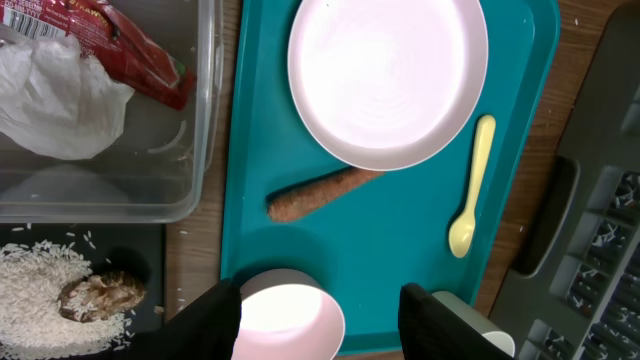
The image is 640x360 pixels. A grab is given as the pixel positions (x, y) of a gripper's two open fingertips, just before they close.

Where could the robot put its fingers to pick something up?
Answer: [[450, 186], [491, 181]]

